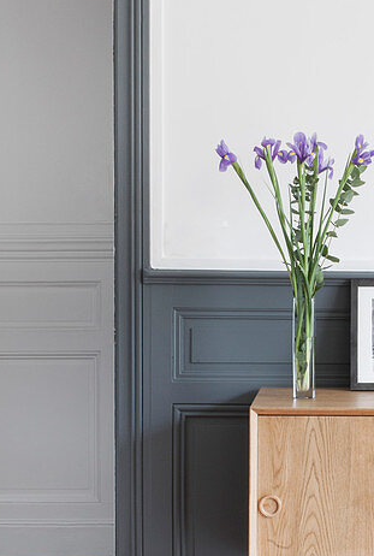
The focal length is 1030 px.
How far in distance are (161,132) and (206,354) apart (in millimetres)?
602

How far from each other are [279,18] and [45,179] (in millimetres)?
1317

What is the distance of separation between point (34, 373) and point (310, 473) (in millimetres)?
1671

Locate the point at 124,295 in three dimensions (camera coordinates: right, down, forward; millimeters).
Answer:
(-165, 47, 2761)

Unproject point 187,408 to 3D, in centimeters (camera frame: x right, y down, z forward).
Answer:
(0, 35, 276)

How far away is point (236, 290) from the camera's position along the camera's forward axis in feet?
9.00

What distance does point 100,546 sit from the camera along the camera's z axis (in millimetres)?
3738

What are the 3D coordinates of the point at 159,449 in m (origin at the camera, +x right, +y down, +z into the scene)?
(-0.07, 0.46, 2.78)

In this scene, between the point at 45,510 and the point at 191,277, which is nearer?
the point at 191,277

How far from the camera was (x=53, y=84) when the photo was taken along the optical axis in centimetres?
373

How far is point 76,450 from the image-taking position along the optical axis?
3.76m

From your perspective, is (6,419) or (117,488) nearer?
(117,488)

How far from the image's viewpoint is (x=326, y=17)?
107 inches

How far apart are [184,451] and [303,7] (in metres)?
1.22

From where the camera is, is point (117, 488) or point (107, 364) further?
point (107, 364)

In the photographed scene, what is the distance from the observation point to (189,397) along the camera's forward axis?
2.77 meters

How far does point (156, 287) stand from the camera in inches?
109

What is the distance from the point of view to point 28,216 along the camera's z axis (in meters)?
3.75

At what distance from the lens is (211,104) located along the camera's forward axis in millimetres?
2746

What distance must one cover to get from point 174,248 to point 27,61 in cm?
130

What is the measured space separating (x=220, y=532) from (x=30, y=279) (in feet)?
4.51
